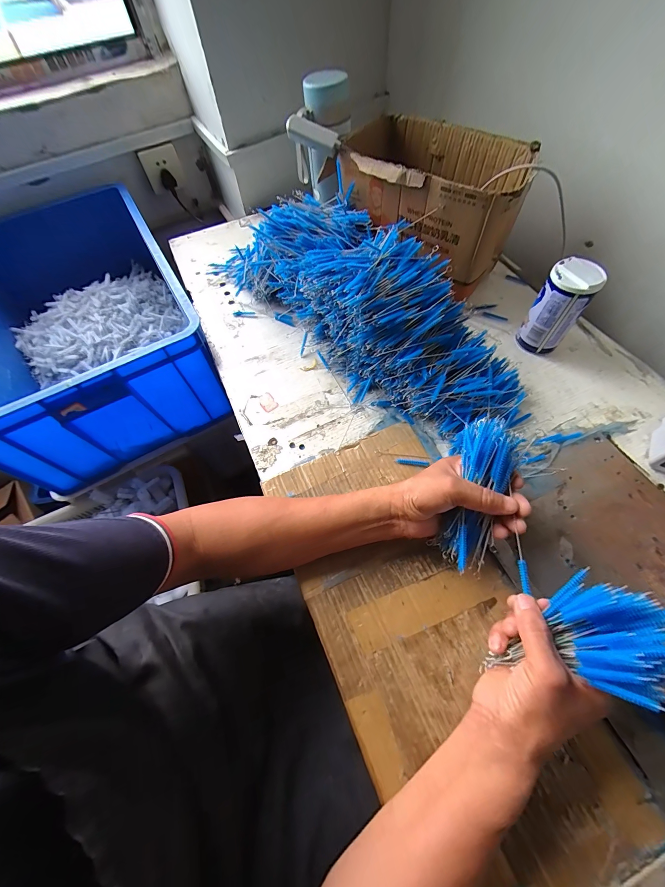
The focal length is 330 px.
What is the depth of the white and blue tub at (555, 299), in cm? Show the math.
Opposite edges: (591, 261), (522, 349)
Actual span ≈ 16.5 cm
Span in the image = √((591 − 522)² + (349 − 261)²) = 112 px
Depth = focal length × actual span ÷ span in the image = 330 × 16.5 ÷ 112 = 48.6 cm
